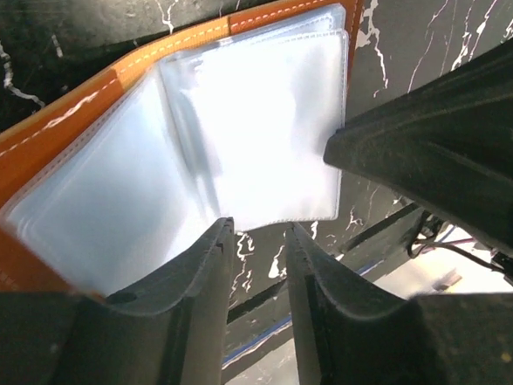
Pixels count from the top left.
**Which side of the wallet at 75,202 is its near side to the gripper, right or left, as the camera sees it?**
right

**To back off from the wallet at 75,202, should the gripper head right or left in the camera's view?**
right

